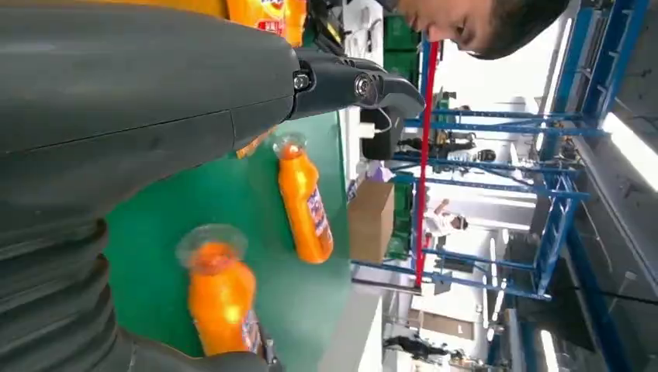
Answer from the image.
(1) From where the camera stands, is the surface at (214,279) or the surface at (351,45) closer?
Solution: The surface at (214,279)
(2) What's nearer the camera in this picture, the surface at (120,294) or the surface at (185,312)?
Solution: The surface at (120,294)
(3) Looking at this photo, what's the depth of the surface at (174,258)?
Solution: ~16.6 inches
(4) Judging from the image, how far is the surface at (185,312) from the surface at (174,258)?
Solution: ~3.3 inches
(5) What's the straight distance from the surface at (120,294) over to the surface at (351,45)?
Solution: ~32.3 inches
